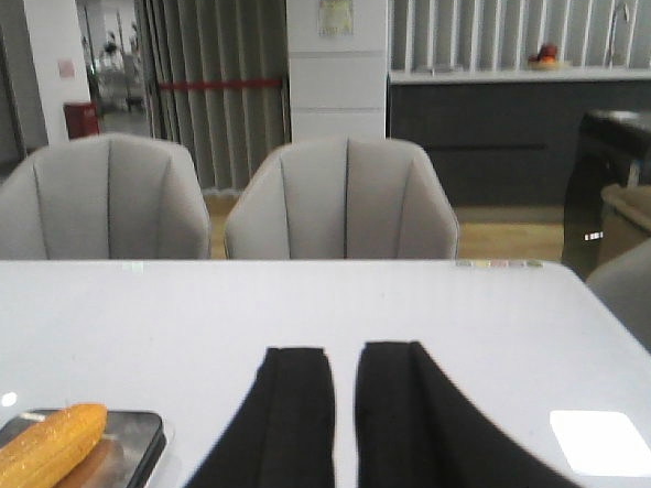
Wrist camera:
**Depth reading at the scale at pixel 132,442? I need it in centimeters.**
Along the camera's viewing axis, the scale at pixel 132,442 is 45.1 cm out.

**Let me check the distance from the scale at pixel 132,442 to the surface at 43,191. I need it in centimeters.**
The distance from the scale at pixel 132,442 to the surface at 43,191 is 89.9 cm.

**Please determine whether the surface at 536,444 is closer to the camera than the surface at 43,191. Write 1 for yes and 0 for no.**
1

